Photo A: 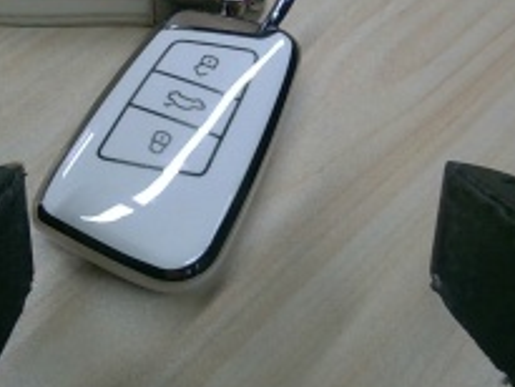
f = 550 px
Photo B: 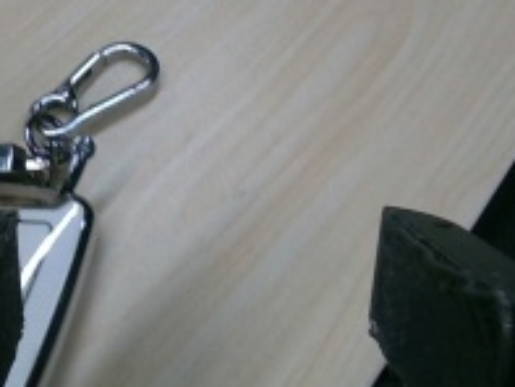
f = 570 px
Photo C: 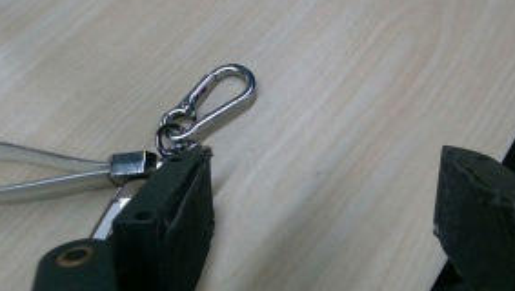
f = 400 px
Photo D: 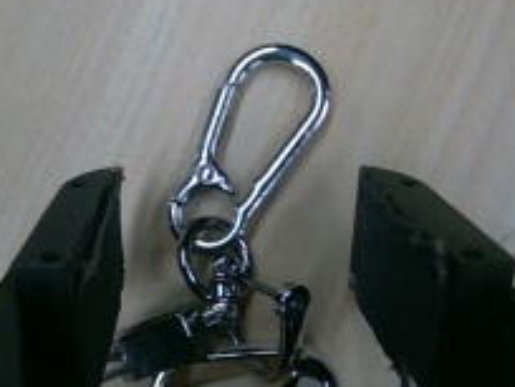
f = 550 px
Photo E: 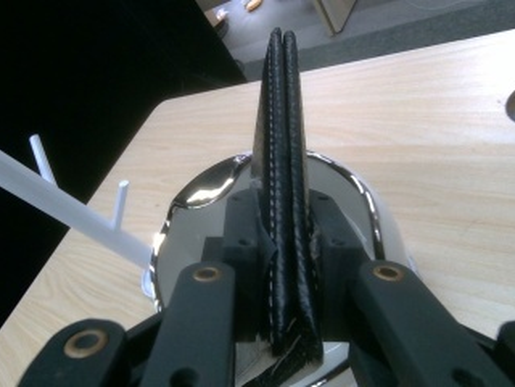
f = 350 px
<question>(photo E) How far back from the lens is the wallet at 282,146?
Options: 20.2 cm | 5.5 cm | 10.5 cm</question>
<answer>10.5 cm</answer>
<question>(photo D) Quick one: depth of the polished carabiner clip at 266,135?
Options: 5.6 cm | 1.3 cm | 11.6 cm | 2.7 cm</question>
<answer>11.6 cm</answer>
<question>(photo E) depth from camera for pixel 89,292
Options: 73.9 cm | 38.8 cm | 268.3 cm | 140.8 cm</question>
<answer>38.8 cm</answer>
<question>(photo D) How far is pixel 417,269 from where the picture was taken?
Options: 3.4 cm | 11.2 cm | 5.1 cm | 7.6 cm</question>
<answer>7.6 cm</answer>
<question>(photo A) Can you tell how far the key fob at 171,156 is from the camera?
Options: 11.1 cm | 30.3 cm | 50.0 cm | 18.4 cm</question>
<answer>11.1 cm</answer>
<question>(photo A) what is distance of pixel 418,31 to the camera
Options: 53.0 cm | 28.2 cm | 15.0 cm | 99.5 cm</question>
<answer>15.0 cm</answer>
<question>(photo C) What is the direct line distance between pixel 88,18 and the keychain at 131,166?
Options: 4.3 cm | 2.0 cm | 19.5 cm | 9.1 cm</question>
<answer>9.1 cm</answer>
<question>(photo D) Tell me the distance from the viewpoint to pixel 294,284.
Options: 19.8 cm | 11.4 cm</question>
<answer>11.4 cm</answer>
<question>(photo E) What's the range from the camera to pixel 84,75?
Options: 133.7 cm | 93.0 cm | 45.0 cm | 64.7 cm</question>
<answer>93.0 cm</answer>
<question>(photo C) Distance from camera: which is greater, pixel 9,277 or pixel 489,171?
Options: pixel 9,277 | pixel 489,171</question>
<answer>pixel 9,277</answer>
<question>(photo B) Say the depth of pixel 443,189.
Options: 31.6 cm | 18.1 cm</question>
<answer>18.1 cm</answer>
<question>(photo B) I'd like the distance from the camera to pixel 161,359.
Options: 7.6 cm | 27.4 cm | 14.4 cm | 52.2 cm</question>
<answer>14.4 cm</answer>
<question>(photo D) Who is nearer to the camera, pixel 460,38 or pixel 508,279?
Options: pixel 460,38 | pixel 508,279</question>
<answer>pixel 508,279</answer>
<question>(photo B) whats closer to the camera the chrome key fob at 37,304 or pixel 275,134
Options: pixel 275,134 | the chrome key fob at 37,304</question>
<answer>the chrome key fob at 37,304</answer>
